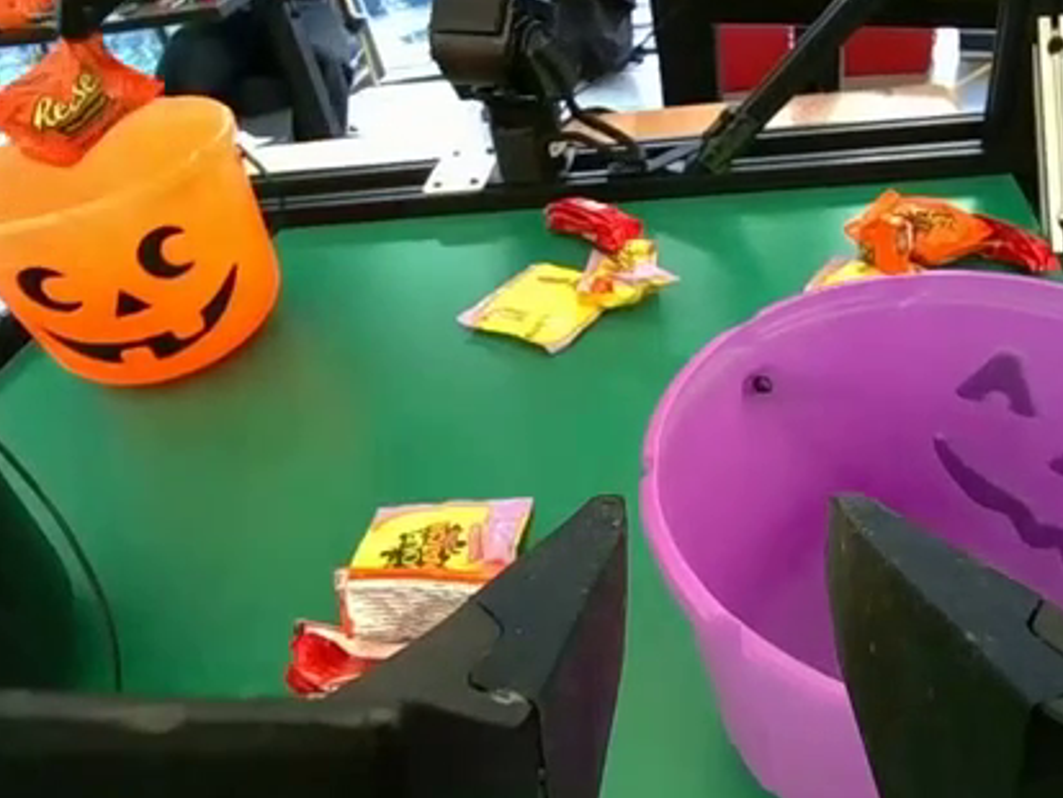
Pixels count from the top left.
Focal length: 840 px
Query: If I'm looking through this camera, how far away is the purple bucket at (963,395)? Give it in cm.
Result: about 31.4 cm
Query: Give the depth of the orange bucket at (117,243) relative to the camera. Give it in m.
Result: about 0.457 m
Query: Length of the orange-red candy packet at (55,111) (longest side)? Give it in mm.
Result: about 70 mm
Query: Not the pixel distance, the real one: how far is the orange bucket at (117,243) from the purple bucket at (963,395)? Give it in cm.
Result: about 44.1 cm
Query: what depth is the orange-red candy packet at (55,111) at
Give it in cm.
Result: about 44.1 cm
